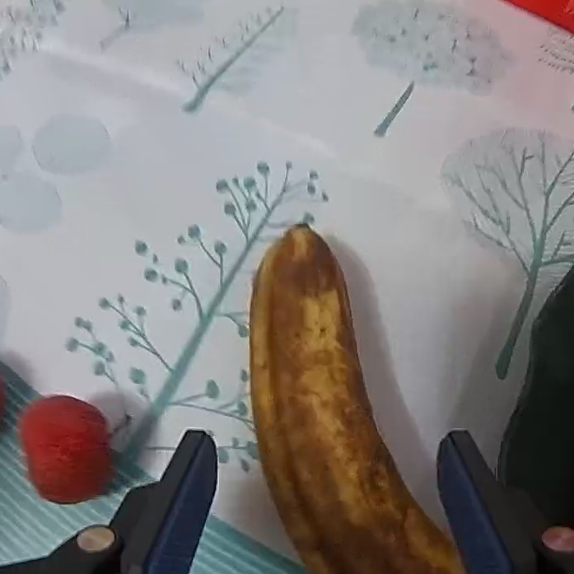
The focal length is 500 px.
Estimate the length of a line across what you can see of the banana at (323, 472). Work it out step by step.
Actual size: about 3.3 cm
Edges: (272, 494), (385, 446)
Size in the image = sqrt((385 - 272)^2 + (494 - 446)^2) = 123 px
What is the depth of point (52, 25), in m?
0.232
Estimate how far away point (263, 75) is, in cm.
21.8
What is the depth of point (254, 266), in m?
0.180
